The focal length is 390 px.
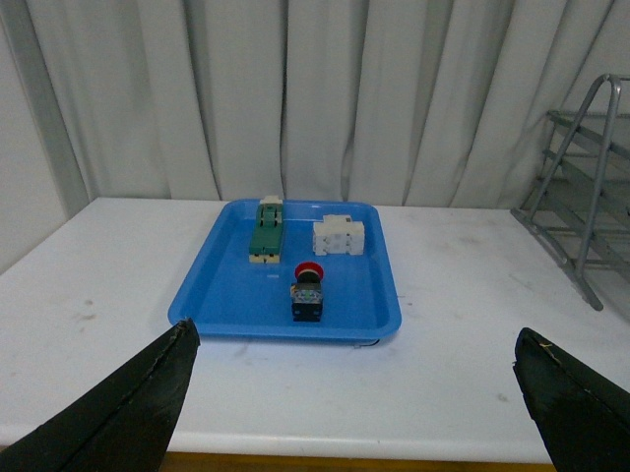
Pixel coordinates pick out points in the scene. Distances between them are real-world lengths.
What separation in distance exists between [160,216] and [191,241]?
0.375ft

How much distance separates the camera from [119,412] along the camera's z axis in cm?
6.8

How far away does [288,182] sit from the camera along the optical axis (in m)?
0.727

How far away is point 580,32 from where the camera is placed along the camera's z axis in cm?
56.0

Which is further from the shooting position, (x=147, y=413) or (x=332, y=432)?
(x=332, y=432)

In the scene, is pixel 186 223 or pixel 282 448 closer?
pixel 282 448

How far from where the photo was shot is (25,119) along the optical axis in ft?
1.929

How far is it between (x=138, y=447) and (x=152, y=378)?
13mm

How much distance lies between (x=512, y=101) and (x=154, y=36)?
1.828 feet

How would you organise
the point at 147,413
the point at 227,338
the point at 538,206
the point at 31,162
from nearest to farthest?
1. the point at 147,413
2. the point at 227,338
3. the point at 31,162
4. the point at 538,206

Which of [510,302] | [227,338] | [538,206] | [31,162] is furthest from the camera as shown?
[538,206]

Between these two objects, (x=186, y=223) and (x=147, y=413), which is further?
(x=186, y=223)

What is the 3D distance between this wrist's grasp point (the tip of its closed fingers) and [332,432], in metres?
0.296

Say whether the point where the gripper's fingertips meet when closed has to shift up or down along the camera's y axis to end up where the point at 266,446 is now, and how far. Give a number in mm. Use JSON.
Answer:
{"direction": "down", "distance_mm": 162}

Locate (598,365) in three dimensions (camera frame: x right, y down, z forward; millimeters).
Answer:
(313, 136, 429)

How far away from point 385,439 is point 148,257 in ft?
1.401

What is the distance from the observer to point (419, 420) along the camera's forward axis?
367 millimetres

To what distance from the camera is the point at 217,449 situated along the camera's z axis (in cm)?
34.8

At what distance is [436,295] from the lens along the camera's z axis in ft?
1.726

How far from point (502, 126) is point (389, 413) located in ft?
1.621

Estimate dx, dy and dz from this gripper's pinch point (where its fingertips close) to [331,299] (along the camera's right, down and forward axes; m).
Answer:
(0.013, 0.054, 0.414)

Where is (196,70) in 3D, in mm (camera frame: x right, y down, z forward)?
(-188, -273, 620)

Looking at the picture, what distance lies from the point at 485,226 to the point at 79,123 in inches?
28.70

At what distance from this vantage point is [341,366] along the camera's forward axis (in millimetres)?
422

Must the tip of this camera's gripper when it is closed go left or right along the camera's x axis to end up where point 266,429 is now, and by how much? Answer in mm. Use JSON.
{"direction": "left", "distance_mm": 53}

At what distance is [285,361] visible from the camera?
0.426 meters

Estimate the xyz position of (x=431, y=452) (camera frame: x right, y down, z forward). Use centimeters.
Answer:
(10.4, 18.7, 34.6)
